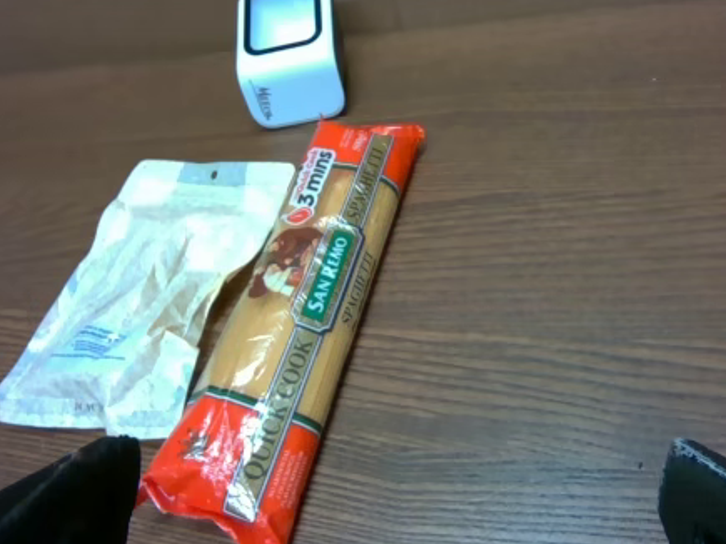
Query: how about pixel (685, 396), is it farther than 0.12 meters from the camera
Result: Yes.
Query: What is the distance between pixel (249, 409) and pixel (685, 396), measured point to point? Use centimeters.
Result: 22.4 centimeters.
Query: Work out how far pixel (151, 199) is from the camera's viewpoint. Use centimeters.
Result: 44.6 centimeters.
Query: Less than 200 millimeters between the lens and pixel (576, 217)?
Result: No.
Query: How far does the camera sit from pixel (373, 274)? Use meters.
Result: 0.360 meters.
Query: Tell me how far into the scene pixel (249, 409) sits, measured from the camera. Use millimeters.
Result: 284 millimeters.
